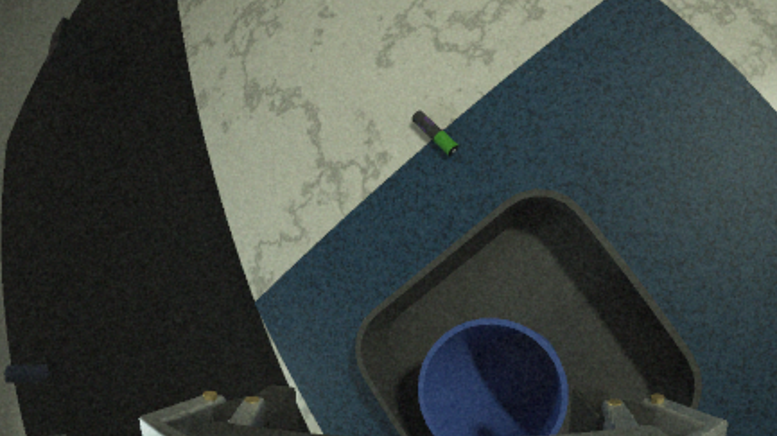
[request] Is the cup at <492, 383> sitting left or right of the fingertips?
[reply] Right
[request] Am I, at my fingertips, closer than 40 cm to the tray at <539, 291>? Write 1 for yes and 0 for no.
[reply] 1
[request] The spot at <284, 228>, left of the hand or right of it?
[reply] Left
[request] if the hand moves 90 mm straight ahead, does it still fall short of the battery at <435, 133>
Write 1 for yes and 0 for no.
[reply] 1
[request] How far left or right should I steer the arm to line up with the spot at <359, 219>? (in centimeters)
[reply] Left: 5.9 cm
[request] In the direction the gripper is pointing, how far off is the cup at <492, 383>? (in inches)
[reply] Roughly 5.4 in
